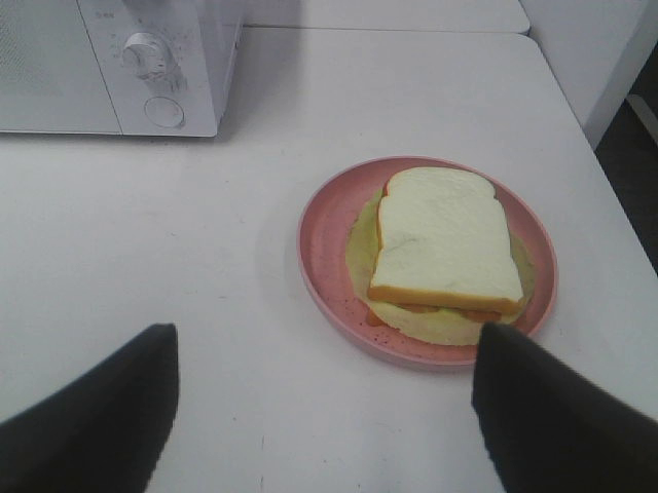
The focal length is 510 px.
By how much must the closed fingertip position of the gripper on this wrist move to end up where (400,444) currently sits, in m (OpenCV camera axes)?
(0.047, 0.113, 0.223)

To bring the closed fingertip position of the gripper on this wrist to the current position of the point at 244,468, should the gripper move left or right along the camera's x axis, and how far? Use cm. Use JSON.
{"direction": "left", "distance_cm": 5.4}

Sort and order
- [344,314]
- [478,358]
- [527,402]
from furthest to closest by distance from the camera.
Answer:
[344,314]
[478,358]
[527,402]

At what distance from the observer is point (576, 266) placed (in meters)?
0.45

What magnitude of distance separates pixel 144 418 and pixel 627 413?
3.31 inches

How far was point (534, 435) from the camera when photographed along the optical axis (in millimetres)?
94

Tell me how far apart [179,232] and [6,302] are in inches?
5.52

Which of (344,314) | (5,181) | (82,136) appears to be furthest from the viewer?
(82,136)

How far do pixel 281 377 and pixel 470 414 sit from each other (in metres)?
0.14

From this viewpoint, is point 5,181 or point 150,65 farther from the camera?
point 5,181

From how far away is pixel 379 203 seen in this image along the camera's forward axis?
1.372 ft

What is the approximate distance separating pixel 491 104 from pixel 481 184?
0.20 meters

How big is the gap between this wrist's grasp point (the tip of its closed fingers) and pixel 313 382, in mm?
261

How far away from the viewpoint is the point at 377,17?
71.4cm

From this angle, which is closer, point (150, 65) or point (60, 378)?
point (60, 378)

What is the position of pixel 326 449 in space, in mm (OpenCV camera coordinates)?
(-1, 146, 339)

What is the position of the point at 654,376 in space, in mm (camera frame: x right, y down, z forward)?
(240, 111, 383)

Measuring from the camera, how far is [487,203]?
0.42 m

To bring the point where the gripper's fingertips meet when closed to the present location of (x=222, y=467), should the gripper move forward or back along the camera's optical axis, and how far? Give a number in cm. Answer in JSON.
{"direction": "forward", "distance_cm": 21.0}

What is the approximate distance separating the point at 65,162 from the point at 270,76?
0.812 ft

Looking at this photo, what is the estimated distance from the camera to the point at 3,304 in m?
0.40

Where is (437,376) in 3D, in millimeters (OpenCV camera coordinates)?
(79, 109, 375)

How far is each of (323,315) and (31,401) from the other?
0.21m

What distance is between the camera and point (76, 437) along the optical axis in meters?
0.07

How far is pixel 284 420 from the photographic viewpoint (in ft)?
1.15

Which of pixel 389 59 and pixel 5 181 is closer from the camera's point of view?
pixel 5 181

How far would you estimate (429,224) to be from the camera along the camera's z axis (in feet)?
1.32
